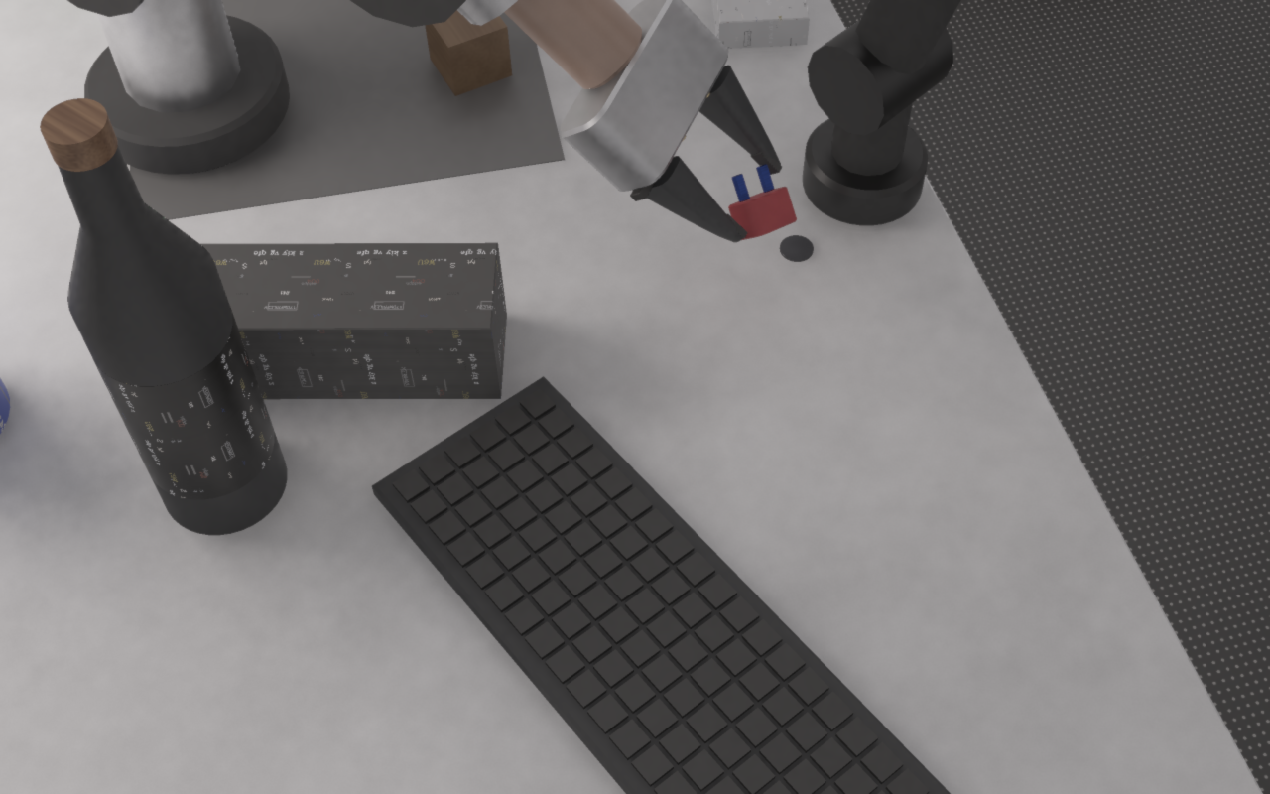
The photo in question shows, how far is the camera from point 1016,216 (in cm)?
225.2

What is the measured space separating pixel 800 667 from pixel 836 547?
9.2 cm

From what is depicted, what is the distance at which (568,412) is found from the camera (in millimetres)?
942

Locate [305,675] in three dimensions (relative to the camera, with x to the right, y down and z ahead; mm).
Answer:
(-186, 157, 854)

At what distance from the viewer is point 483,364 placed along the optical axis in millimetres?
937

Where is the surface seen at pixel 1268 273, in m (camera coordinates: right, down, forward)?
(0.912, -0.178, 2.182)

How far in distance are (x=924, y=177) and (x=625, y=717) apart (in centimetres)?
44.5

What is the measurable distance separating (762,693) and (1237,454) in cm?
138.2

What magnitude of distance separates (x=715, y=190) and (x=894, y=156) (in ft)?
0.42

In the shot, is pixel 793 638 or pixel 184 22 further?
pixel 184 22

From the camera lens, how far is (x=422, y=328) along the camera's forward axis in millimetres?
908

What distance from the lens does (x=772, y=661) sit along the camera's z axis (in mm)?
837

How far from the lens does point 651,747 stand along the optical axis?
0.81 meters

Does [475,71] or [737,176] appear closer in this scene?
[737,176]

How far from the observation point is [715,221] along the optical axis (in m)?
0.92

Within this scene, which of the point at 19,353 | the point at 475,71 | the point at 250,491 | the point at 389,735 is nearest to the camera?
the point at 389,735

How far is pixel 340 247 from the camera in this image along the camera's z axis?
37.28 inches
